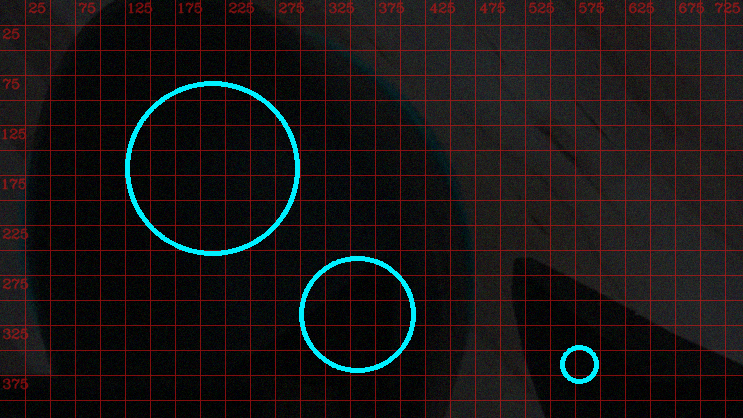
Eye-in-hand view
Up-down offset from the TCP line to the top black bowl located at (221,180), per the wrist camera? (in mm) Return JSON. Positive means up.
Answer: {"up_mm": 3}
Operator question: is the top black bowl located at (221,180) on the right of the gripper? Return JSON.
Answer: {"value": false}
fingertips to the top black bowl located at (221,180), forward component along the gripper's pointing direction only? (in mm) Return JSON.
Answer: {"value_mm": 60}
